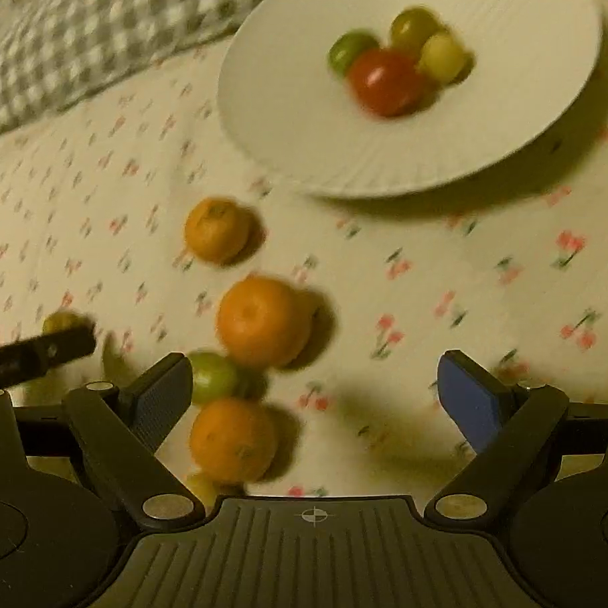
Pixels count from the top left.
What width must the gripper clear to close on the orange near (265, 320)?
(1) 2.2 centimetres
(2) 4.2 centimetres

2

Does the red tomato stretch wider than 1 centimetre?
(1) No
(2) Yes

2

